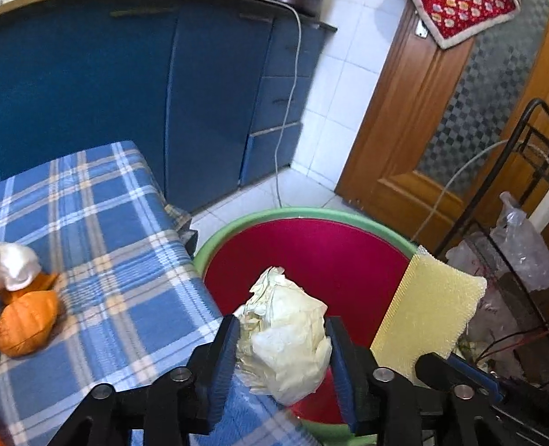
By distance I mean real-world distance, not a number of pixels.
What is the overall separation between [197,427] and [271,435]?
75 millimetres

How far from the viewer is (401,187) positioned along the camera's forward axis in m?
1.103

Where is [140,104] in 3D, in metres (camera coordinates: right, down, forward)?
(-0.328, -0.297, 0.565)

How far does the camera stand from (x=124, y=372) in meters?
0.120

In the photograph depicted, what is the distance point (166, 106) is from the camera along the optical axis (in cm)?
63.7

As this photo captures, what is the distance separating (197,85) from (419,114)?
0.821 m

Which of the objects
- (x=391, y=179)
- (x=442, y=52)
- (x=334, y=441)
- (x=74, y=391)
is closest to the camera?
(x=74, y=391)

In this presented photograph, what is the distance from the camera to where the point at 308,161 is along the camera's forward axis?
55.09 inches

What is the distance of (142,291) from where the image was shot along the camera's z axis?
162mm

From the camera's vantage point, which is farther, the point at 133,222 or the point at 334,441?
the point at 133,222

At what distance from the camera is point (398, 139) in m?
1.013

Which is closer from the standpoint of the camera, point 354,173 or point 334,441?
point 334,441

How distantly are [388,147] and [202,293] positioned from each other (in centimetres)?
109.2

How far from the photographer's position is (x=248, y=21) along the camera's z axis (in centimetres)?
65.1

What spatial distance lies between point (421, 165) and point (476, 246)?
0.720 meters

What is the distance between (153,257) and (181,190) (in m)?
0.749

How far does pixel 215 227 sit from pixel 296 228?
2.427 ft

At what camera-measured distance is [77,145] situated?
473 mm

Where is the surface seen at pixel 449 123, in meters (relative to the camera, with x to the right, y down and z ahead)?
(0.682, -0.416, 0.867)

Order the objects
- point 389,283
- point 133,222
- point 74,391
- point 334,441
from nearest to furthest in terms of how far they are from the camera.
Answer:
point 74,391
point 334,441
point 133,222
point 389,283

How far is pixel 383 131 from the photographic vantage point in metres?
1.026

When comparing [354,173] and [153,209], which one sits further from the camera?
[354,173]

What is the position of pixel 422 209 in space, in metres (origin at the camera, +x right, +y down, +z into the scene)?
(0.653, -0.075, 1.076)
